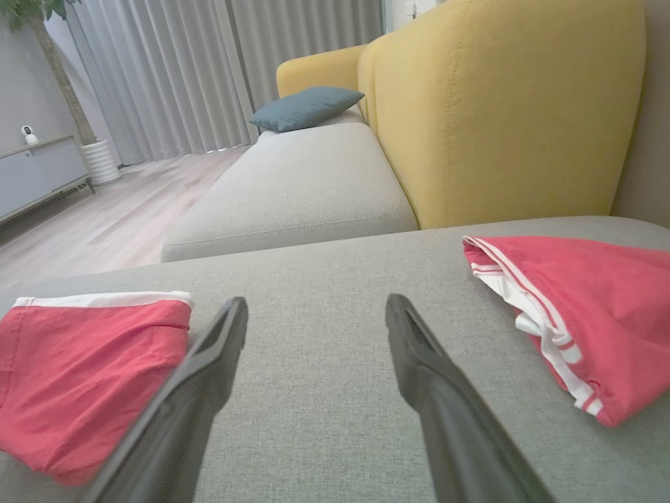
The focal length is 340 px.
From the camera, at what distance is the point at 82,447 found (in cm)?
21.4

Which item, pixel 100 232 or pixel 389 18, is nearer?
pixel 100 232

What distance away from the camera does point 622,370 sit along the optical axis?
8.47 inches

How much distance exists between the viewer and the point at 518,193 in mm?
592

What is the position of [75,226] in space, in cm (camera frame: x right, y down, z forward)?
(-168.4, -17.0, 211.5)

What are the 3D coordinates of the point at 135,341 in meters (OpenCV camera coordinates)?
(-0.173, 0.077, 0.281)

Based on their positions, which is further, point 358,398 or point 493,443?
point 358,398

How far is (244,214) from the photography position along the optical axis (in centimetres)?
74.5

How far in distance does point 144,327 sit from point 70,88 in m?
3.720

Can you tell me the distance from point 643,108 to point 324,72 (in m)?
2.477

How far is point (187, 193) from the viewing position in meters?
2.382

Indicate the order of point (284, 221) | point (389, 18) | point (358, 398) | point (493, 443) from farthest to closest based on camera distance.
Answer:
point (389, 18)
point (284, 221)
point (358, 398)
point (493, 443)

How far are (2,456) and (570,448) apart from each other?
433 millimetres

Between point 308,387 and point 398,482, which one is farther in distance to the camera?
point 308,387

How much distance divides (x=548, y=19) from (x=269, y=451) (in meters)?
0.618

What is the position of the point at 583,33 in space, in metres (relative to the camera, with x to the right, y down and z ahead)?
(0.335, -0.295, 0.493)

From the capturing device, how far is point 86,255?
1642mm

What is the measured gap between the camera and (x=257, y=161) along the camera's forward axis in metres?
1.137

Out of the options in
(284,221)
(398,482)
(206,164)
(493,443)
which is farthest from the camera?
(206,164)

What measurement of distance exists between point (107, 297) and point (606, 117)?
70.2 cm

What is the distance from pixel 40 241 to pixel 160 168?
5.286 feet

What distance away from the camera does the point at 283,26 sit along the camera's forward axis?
10.967 feet

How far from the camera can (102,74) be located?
3476 mm
